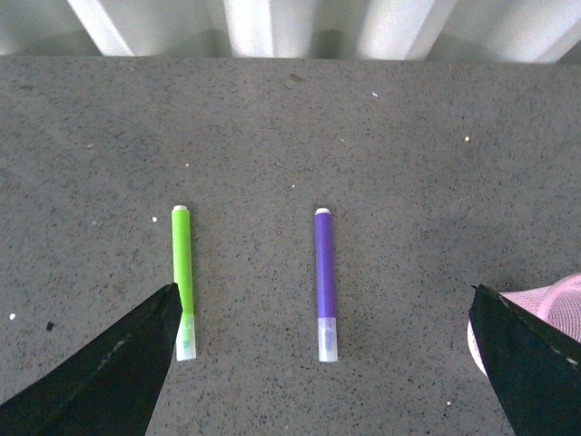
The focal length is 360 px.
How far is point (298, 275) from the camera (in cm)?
32.4
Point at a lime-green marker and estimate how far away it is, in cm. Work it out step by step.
Position in the image: (180, 213)
Edges: (180, 205), (186, 358)
Apparent size = sqrt((186 - 180)**2 + (358 - 205)**2) = 153 px
Actual size ~ 13.1 cm
Distance = focal length * actual size / apparent size = 360 * 13.1 / 153 = 30.8 cm
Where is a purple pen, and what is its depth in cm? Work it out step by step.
Position in the image: (323, 232)
Edges: (322, 208), (328, 361)
Apparent size = sqrt((328 - 322)**2 + (361 - 208)**2) = 153 px
Actual size ~ 13.1 cm
Distance = focal length * actual size / apparent size = 360 * 13.1 / 153 = 30.8 cm
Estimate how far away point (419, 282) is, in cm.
32.6
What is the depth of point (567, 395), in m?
0.069
